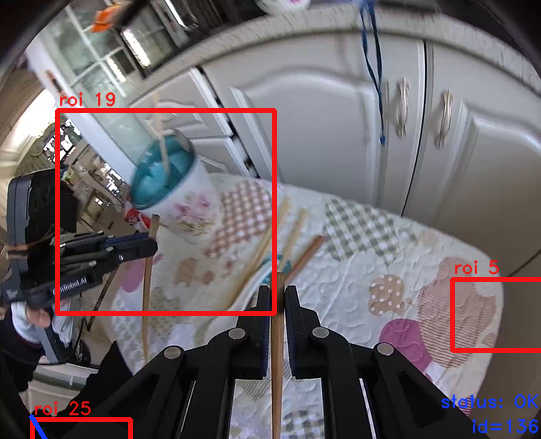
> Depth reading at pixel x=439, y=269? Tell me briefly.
Approximately 188 mm.
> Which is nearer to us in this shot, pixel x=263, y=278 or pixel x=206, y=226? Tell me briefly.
Pixel x=263, y=278 is in front.
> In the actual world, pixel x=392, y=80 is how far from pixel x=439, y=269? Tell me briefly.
That's roughly 273 mm.
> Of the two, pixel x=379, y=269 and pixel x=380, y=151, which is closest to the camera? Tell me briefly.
Should be pixel x=379, y=269.
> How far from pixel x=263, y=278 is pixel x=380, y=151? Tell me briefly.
I'd say 321 mm.
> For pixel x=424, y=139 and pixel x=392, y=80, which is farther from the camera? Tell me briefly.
Pixel x=424, y=139.
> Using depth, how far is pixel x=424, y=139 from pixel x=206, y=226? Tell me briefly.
The distance is about 393 mm.
